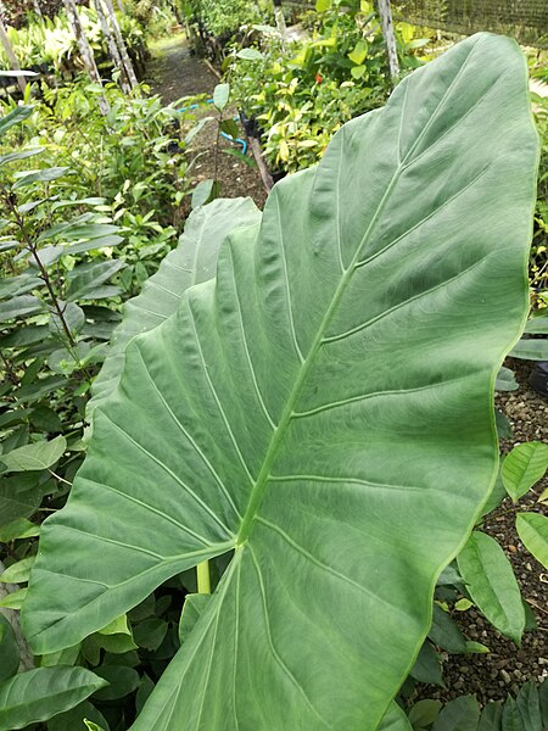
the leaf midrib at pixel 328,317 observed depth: 43.7 inches
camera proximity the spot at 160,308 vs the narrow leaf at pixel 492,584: The narrow leaf at pixel 492,584
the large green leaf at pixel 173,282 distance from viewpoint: 61.9 inches
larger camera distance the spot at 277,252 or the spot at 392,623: The spot at 277,252
